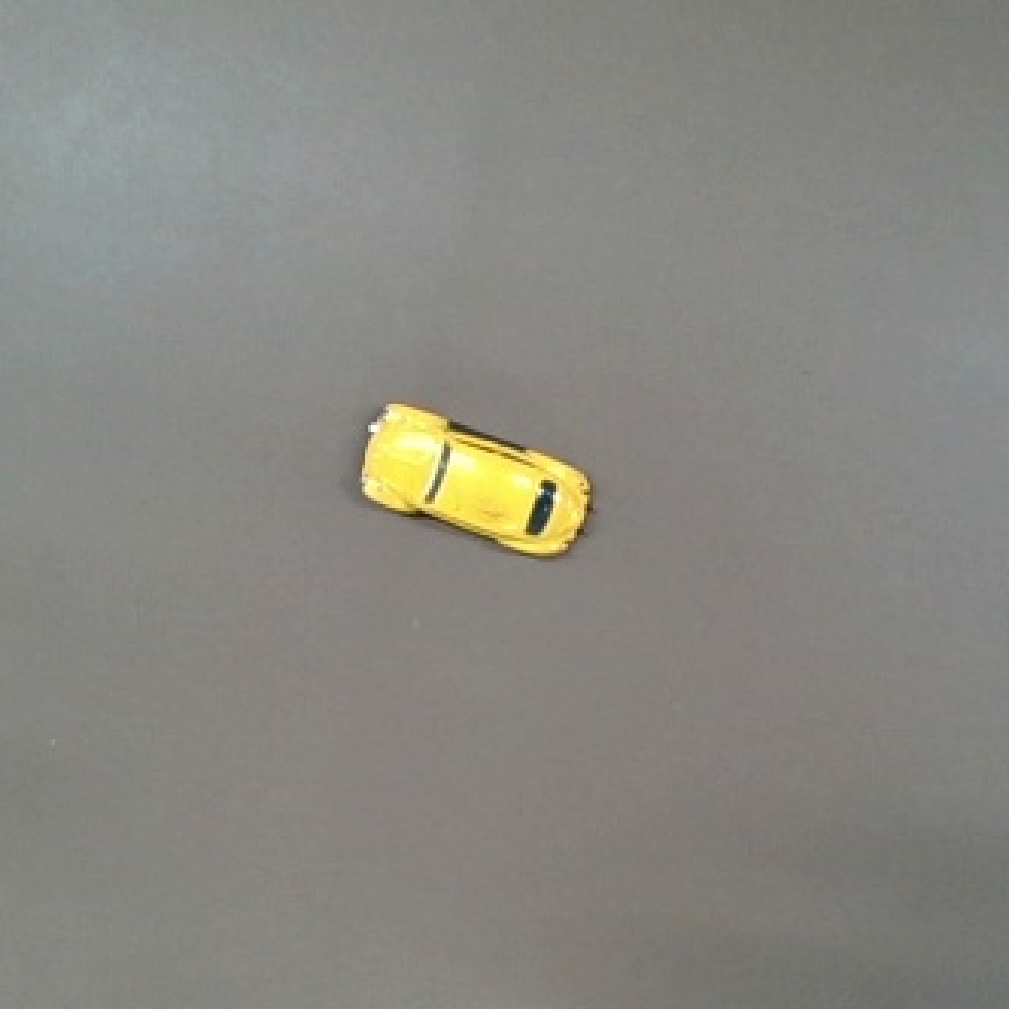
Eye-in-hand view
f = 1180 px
teleop here, will the yellow beetle car fit between the pads at 2 cm open? Reply YES or NO.
NO
Find the distance between the yellow beetle car and the camera. (in centimeters) Leave out the unit.
53.8
Need to know how long the yellow beetle car is before moving on. (in centimeters) Leave out the unit.
10.6
